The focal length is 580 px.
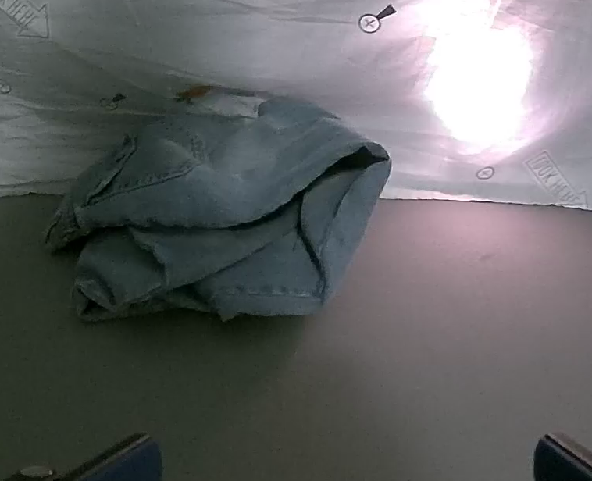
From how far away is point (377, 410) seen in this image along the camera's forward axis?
1.643 feet

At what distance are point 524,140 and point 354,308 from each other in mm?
397

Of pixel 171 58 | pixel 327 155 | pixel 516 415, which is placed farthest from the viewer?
pixel 171 58

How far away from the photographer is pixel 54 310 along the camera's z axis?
63.2 centimetres

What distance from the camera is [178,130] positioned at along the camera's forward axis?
762mm

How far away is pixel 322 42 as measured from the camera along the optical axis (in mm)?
753

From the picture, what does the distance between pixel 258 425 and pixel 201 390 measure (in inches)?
2.75

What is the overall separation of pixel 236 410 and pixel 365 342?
0.512 feet

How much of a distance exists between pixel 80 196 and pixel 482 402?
53.4cm

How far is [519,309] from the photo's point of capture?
24.66 inches

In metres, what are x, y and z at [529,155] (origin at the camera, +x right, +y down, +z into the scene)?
(0.347, -0.133, 0.821)

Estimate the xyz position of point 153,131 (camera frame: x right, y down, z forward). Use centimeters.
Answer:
(-19.2, -14.7, 75.7)

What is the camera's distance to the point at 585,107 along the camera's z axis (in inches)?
30.34

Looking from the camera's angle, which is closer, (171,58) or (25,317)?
(25,317)

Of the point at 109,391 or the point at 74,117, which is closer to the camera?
the point at 109,391

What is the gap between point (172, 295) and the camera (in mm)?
595

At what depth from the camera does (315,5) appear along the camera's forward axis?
2.394 feet

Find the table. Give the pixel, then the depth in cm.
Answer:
[497,363], 54.7 cm
